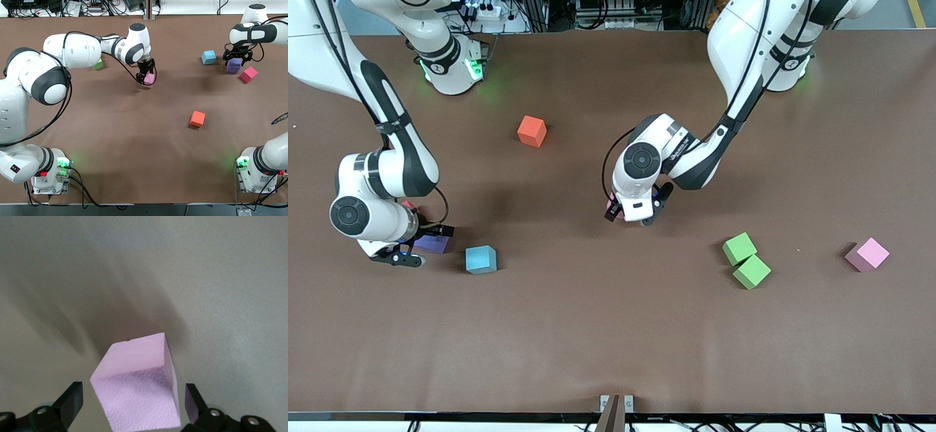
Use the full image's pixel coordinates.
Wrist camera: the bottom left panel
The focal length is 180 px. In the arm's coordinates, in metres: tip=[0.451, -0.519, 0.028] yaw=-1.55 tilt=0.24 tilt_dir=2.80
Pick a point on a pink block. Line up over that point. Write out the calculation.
Pink block: at (137, 389)
Where the gripper would land: (134, 391)
Offset right in the picture: about 0.008 m
Offset up in the picture: about 0.030 m
Picture right, in the arm's axes = (cos(yaw), sin(yaw)) = (cos(-1.55), sin(-1.55)) = (0.021, -1.000)
Picture up, in the arm's axes = (-sin(yaw), cos(yaw)) = (1.000, 0.021)
Move = offset right * picture right + offset up * picture up = 0.008 * (0.021, -1.000) + 0.030 * (1.000, 0.021) = (0.030, -0.007) m
Goal = tip + move = (0.451, -0.519) + (0.030, -0.007) = (0.481, -0.526) m
Distance to move = sqrt(0.030^2 + (-0.007)^2) = 0.031 m
Already lined up (within 0.02 m)? 0.031 >= 0.02, so no
